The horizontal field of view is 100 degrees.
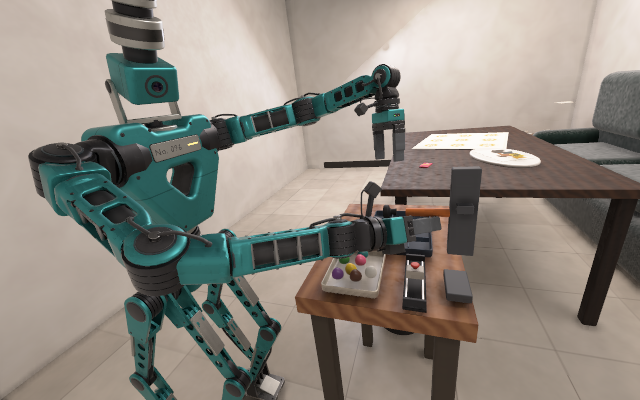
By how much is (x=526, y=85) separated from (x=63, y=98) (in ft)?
15.755

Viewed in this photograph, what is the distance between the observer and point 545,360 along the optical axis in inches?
48.04

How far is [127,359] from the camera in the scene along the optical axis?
1.491 metres

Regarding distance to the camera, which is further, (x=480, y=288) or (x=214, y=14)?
(x=214, y=14)

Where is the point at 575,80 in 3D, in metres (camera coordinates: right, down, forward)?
(3.244, -1.517, 3.397)

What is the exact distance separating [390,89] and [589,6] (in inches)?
169.19

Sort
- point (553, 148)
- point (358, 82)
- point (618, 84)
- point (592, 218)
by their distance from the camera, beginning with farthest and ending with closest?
1. point (618, 84)
2. point (592, 218)
3. point (553, 148)
4. point (358, 82)

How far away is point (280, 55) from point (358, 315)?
13.919 feet

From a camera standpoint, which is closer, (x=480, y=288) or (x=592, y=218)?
(x=480, y=288)

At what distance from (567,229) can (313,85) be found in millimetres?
3793

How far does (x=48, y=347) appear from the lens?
152.4 centimetres

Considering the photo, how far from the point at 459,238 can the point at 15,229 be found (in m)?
2.054

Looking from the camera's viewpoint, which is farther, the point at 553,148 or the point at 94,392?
the point at 553,148

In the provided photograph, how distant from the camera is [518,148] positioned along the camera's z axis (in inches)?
72.20

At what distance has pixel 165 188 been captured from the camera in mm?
660

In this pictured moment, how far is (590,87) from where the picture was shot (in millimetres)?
3182

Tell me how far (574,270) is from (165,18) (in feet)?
11.609

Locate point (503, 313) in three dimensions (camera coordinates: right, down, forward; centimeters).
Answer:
(102.0, 63.1, 148.7)

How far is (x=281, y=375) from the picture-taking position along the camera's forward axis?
1.300m

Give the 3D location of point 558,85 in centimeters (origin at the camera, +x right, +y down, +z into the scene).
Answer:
(309.2, -148.4, 346.8)

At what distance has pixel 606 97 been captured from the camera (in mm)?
2423

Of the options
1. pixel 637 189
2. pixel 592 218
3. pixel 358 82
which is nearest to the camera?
pixel 358 82

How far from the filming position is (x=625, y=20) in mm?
2656
